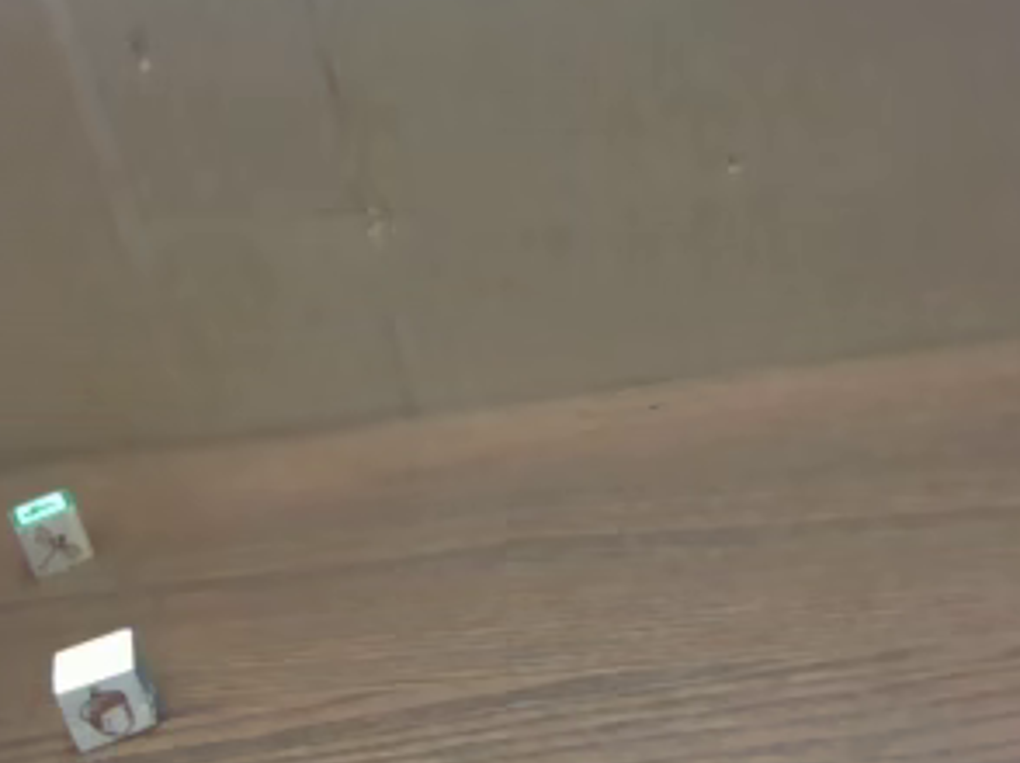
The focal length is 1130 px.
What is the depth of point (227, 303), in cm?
64.5
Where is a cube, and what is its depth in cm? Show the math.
Location: (102, 684)
Opposite edges: (87, 642), (120, 736)
Apparent span = √((120 − 87)² + (736 − 642)²) = 100 px
Real span ≈ 3.8 cm
Depth = focal length × real span ÷ apparent span = 1130 × 3.8 ÷ 100 = 42.9 cm
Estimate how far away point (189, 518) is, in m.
0.591
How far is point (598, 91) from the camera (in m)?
0.561
